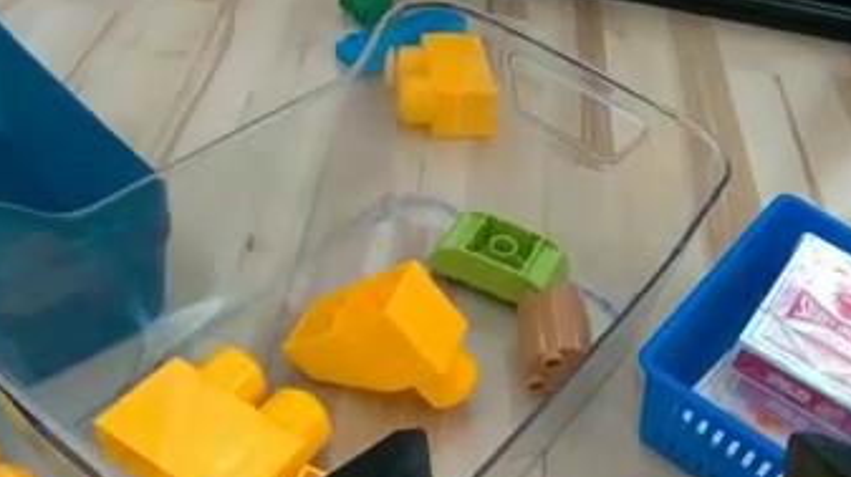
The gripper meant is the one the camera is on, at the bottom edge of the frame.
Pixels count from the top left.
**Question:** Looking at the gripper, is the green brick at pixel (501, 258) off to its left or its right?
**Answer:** Left.

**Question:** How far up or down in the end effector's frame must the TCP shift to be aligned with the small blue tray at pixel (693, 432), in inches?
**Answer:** Shift 3.9in down.

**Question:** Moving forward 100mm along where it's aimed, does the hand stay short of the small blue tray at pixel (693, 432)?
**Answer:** yes

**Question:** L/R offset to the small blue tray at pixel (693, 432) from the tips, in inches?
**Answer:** Close to 2.0in to the right.

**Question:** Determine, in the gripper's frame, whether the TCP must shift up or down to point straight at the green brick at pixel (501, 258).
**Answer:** The gripper should go down.

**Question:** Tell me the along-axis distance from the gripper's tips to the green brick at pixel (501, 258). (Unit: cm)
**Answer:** 28.2cm forward.

